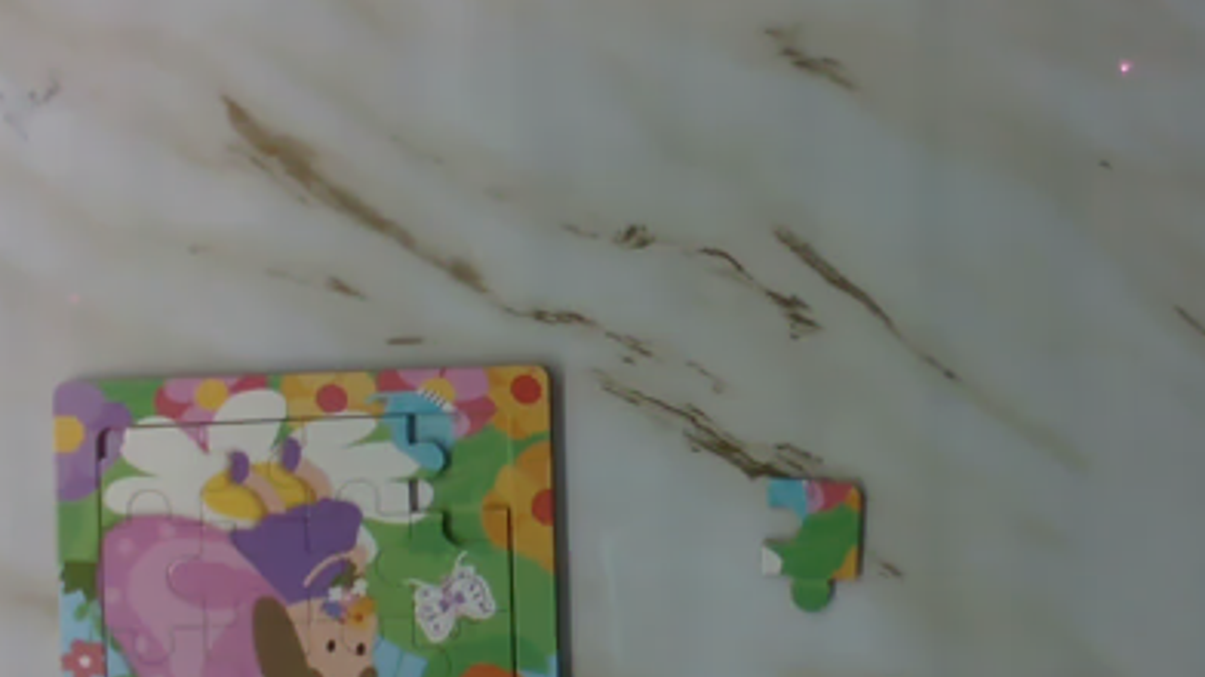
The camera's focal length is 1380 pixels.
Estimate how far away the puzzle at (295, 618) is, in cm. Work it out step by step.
Physical size ≈ 15.0 cm
Edges: (61, 627), (556, 610)
Size in the image = √((556 − 61)² + (627 − 610)²) = 495 px
Depth = focal length × physical size / size in the image = 1380 × 15.0 / 495 = 41.8 cm
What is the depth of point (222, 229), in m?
0.425
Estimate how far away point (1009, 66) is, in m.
0.430
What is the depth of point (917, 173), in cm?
43.0
